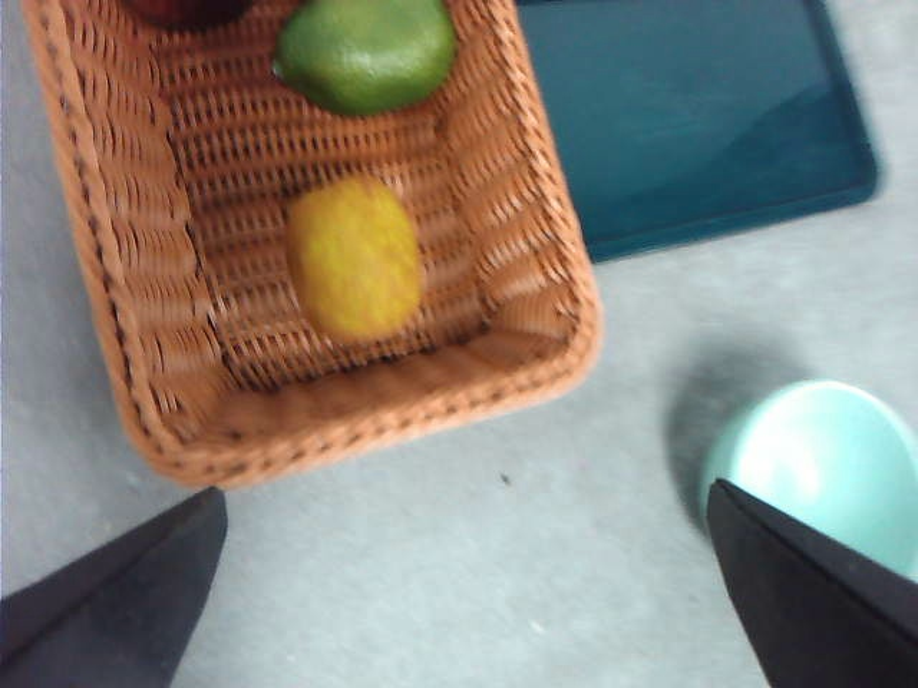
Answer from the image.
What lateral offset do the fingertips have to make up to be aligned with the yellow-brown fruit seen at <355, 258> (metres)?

0.049 m to the left

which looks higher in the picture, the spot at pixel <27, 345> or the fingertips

the spot at pixel <27, 345>

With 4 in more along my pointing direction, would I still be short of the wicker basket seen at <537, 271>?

yep

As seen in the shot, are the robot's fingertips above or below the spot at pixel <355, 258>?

below

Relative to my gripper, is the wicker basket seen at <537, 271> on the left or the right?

right

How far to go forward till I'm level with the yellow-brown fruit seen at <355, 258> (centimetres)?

15.8 cm

